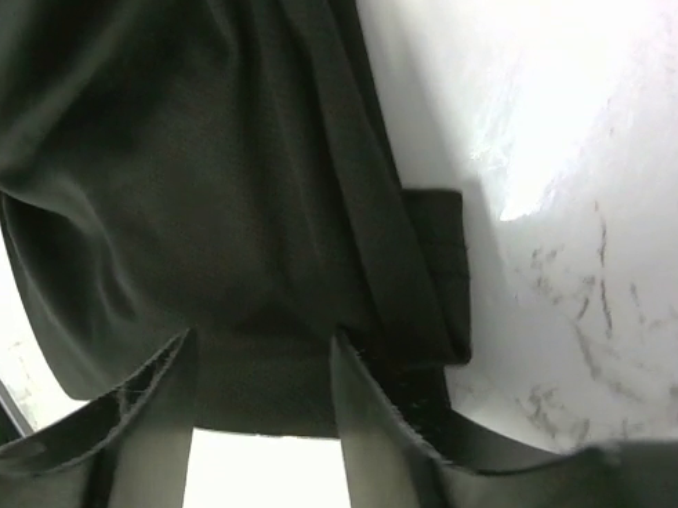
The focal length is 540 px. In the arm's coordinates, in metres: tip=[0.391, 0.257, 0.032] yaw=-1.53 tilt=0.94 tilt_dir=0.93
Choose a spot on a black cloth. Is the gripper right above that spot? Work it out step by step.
Black cloth: at (181, 131)
Going straight down, the gripper lands at: (275, 343)
Gap right in the picture ≈ -0.035 m
Gap up in the picture ≈ 0.056 m
Picture right, in the arm's axes = (cos(yaw), sin(yaw)) = (cos(-1.53), sin(-1.53)) = (0.041, -0.999)
Picture up, in the arm's axes = (-sin(yaw), cos(yaw)) = (0.999, 0.041)
Move = gap right × picture right + gap up × picture up = -0.035 × (0.041, -0.999) + 0.056 × (0.999, 0.041) = (0.055, 0.037) m
Goal = tip + move = (0.391, 0.257) + (0.055, 0.037) = (0.446, 0.294) m
Length of the move = √(0.055² + 0.037²) = 0.066 m
Lined up (within 0.02 m)? 0.066 ≥ 0.02, so no
